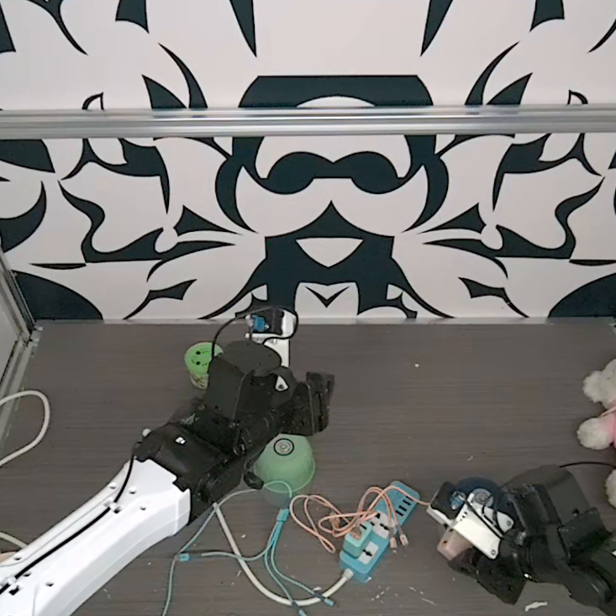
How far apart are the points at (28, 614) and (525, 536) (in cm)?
49.8
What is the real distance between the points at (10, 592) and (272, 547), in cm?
51.5
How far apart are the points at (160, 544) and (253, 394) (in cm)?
15.5
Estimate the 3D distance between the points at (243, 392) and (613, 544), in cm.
36.5
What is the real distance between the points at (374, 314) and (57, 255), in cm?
60.1
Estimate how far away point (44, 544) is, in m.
0.477
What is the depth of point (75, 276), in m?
1.177
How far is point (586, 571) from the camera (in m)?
0.578
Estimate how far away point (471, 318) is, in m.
1.261
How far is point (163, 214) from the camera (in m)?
1.078
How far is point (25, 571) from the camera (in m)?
0.455
